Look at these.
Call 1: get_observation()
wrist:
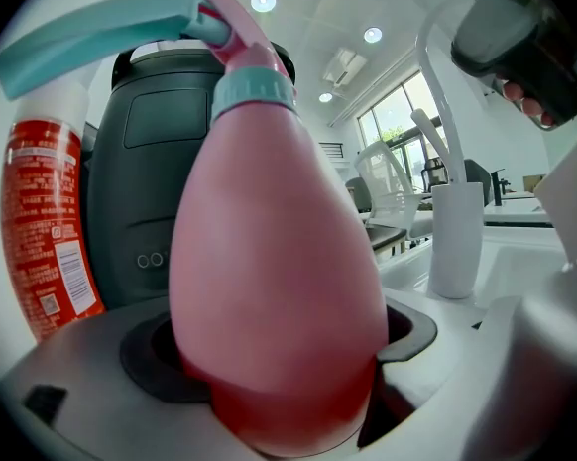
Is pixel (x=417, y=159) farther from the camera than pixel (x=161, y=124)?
Yes

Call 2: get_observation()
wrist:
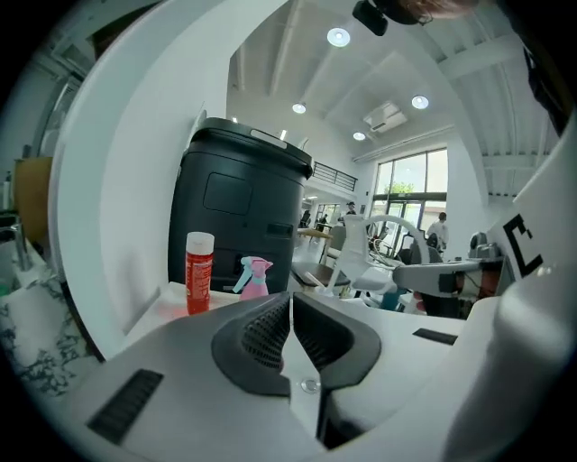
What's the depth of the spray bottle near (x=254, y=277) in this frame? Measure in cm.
About 29.3cm

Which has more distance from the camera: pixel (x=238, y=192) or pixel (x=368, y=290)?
Pixel (x=368, y=290)

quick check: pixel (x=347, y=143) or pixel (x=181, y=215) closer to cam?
Pixel (x=181, y=215)

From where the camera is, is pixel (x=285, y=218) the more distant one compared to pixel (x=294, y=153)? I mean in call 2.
Yes

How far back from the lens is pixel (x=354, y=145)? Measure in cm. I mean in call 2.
About 573.9cm

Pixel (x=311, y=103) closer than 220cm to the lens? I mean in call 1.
No

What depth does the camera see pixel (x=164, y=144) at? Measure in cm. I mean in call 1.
About 18.5cm

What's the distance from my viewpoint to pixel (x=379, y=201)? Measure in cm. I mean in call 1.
About 90.8cm

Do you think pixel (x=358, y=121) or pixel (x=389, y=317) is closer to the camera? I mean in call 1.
Pixel (x=389, y=317)

